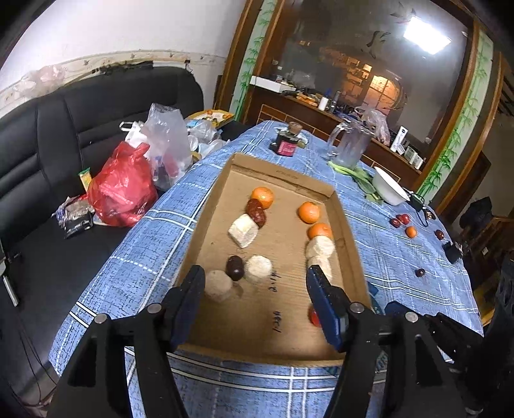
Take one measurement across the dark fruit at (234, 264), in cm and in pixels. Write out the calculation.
Actual size ≈ 2.7 cm
Edge pixels: (234, 255), (234, 281)
Apparent size = 281 − 255 = 26 px
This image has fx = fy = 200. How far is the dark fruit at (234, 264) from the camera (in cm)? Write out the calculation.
Depth = focal length × actual size / apparent size = 200 × 2.7 / 26 = 20.8 cm
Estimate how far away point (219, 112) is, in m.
1.216
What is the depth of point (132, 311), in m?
0.136
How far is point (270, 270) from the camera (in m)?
0.206
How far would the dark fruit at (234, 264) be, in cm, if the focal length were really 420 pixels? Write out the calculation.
Depth = focal length × actual size / apparent size = 420 × 2.7 / 26 = 43.6 cm
